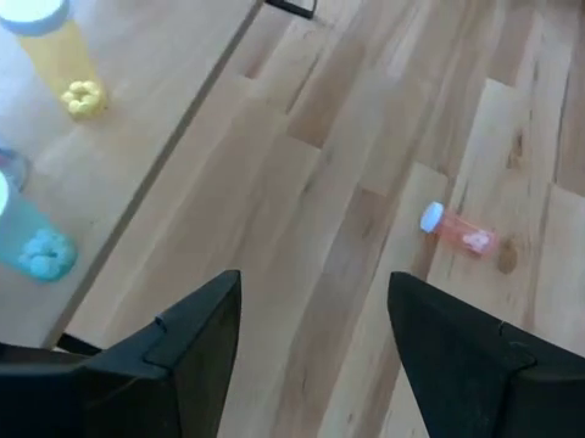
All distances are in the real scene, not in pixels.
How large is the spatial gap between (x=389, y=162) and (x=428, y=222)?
72 mm

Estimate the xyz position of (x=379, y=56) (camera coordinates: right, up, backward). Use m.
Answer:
(0.095, 0.178, -0.432)

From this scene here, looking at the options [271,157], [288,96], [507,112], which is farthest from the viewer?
[507,112]

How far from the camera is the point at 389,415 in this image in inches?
11.81

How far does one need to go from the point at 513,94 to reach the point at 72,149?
1.443ft

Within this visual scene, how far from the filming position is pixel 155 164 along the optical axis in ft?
0.640

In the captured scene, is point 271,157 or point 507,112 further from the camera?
point 507,112

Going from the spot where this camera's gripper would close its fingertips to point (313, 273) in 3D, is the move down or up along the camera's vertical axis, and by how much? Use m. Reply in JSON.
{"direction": "down", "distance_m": 0.026}

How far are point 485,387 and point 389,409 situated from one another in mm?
269

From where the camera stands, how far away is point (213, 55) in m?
0.221

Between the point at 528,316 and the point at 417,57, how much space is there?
0.289 metres

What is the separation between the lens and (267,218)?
34.7cm

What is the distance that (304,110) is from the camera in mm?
394

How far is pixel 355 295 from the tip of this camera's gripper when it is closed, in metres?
0.230

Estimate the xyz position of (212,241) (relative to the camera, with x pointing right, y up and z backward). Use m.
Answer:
(-0.068, -0.019, -0.333)

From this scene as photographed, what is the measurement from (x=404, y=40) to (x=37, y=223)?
424 millimetres

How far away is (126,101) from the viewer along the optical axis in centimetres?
20.4

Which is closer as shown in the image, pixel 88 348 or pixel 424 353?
pixel 424 353

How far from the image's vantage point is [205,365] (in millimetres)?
71

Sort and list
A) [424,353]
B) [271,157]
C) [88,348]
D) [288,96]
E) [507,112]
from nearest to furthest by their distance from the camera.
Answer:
1. [424,353]
2. [88,348]
3. [271,157]
4. [288,96]
5. [507,112]

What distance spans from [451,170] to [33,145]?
0.345m

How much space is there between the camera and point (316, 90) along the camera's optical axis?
15.93 inches

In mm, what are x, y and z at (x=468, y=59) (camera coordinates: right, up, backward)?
(198, 181, -447)

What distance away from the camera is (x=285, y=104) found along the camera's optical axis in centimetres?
39.4

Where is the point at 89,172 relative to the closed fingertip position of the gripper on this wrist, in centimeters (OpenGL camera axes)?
(-10.6, 4.3, -7.8)

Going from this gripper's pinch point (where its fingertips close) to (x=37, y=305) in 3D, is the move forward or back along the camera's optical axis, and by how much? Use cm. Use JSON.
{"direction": "forward", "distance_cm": 5.3}
